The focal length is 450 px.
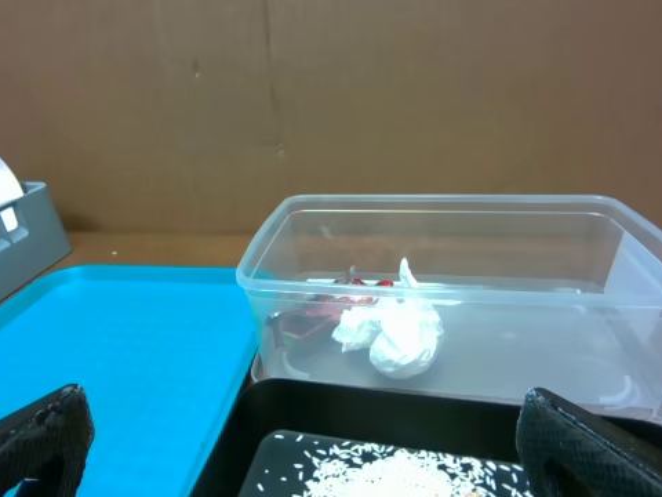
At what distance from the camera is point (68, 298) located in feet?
1.640

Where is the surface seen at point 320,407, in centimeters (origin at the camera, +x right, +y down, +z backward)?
(-0.8, 11.0, -31.0)

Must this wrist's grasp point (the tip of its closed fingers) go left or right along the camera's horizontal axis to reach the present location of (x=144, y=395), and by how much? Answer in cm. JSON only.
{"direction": "left", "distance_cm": 14.6}

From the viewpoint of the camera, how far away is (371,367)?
0.336 metres

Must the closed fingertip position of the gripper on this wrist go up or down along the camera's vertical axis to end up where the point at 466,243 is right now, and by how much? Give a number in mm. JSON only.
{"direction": "up", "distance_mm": 39}

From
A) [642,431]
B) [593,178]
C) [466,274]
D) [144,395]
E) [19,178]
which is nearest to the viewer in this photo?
[642,431]

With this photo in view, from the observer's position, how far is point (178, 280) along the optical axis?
0.522 m

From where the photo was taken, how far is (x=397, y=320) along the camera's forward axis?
0.311m

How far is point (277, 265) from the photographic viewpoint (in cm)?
40.9

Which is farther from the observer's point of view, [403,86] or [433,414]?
[403,86]

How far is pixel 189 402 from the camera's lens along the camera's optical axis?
348 millimetres

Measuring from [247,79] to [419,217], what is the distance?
28.9cm

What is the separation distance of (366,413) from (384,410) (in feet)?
0.042

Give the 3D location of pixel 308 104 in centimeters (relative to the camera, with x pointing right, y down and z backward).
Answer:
(-3.0, -18.4, -57.0)

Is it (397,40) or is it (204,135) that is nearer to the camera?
(397,40)

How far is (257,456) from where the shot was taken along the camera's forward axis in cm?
30.3

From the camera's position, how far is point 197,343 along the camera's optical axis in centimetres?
41.7

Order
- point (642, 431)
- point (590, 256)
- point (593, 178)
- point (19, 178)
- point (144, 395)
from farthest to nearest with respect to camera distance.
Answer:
1. point (19, 178)
2. point (593, 178)
3. point (590, 256)
4. point (144, 395)
5. point (642, 431)

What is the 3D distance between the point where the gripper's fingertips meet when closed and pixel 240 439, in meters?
0.226

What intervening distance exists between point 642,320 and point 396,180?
0.360 m

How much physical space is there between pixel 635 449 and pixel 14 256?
636 mm

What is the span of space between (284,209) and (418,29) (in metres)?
0.266

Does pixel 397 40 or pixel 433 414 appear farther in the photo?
pixel 397 40

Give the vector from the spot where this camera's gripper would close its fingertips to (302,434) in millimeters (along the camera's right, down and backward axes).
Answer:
(-14, 98, -223)

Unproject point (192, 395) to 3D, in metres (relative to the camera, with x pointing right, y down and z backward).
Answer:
(-0.112, 0.119, -0.354)

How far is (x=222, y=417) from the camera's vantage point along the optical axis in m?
0.326

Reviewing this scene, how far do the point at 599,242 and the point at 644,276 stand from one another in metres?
0.077
